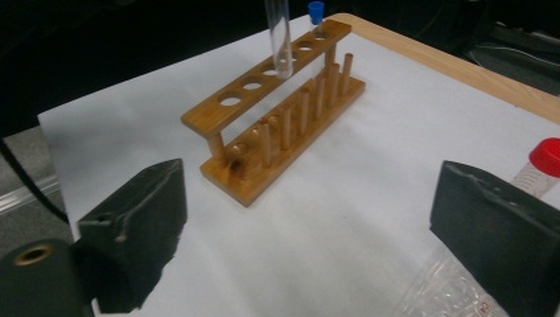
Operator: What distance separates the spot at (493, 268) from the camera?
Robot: 0.068 meters.
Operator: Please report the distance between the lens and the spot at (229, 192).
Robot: 0.285 meters.
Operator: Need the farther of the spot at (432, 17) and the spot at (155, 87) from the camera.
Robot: The spot at (432, 17).
